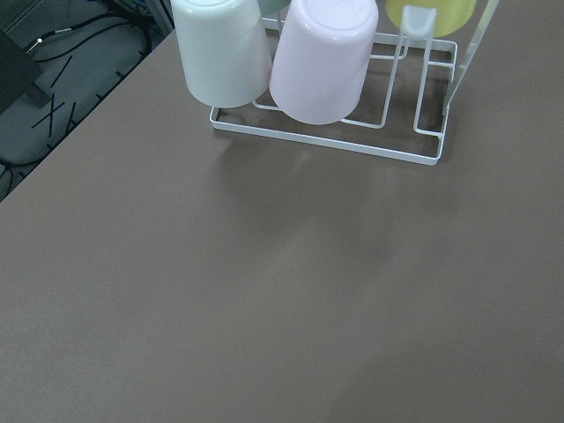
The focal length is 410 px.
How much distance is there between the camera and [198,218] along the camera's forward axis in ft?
1.31

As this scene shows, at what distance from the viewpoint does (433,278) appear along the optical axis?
1.181ft

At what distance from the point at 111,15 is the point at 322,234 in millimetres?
1537

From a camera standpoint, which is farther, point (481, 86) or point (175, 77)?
point (175, 77)

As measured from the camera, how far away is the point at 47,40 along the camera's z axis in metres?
1.53

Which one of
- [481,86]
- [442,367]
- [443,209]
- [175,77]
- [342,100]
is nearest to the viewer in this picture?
[342,100]

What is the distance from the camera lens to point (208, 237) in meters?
0.39

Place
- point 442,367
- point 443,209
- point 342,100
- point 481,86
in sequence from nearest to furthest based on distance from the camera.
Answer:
1. point 342,100
2. point 442,367
3. point 443,209
4. point 481,86

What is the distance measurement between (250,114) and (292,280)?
0.18 metres

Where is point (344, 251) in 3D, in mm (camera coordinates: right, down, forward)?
(57, 35, 375)

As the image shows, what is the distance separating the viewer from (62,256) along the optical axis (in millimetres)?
404

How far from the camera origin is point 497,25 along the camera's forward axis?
0.43m

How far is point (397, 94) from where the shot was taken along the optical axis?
41.6cm

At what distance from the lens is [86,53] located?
4.893ft

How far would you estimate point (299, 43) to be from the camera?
0.878 feet

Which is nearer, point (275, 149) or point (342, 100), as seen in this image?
point (342, 100)

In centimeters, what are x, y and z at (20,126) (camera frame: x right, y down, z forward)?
(-92.2, -30.8, 143.9)

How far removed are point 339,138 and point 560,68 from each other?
0.23m

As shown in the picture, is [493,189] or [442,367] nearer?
[442,367]

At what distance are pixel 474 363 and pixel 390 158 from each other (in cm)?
19.4

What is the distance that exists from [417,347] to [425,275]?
62mm

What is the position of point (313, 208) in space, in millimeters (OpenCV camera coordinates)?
(29, -5, 390)

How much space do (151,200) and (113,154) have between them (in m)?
0.07
